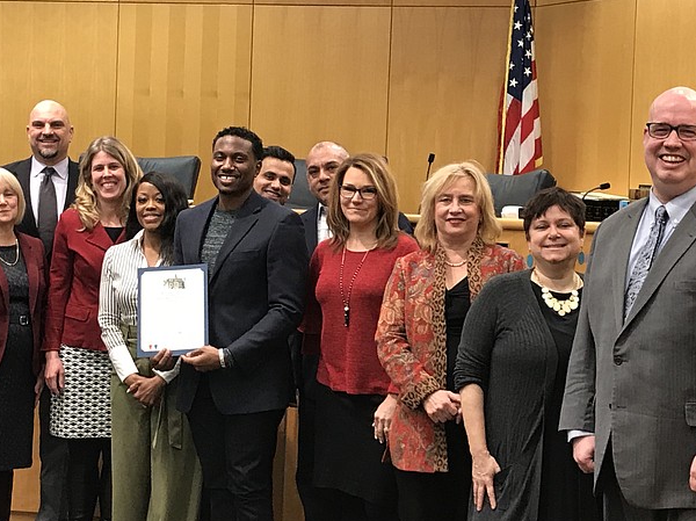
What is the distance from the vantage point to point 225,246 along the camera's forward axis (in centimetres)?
375

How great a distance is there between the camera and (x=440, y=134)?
8247 millimetres

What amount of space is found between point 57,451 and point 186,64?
455 centimetres

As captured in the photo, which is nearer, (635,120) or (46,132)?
(46,132)

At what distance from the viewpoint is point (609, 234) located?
275 centimetres

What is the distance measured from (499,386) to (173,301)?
3.94 ft

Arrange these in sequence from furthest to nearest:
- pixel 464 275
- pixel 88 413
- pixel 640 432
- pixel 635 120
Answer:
pixel 635 120 > pixel 88 413 > pixel 464 275 > pixel 640 432

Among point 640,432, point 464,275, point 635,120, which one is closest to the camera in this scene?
point 640,432

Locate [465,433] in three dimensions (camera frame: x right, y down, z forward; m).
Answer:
(0.35, 0.51, 3.35)

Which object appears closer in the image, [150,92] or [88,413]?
[88,413]

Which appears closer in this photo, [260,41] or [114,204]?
[114,204]

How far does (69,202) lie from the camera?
4616 millimetres

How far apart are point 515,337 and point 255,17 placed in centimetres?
574

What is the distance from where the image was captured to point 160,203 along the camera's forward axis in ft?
13.0

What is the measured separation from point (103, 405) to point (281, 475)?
857 mm

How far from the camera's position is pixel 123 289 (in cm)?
395

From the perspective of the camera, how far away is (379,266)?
3.64 meters

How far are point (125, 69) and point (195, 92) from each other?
55 centimetres

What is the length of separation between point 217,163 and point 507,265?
1066 millimetres

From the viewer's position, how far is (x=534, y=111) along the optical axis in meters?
7.83

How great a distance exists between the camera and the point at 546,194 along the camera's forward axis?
3155 millimetres

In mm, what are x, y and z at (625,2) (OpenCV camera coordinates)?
(1848, -1713, 7487)

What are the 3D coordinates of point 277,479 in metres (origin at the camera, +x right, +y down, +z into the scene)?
(-0.29, 0.90, 4.63)
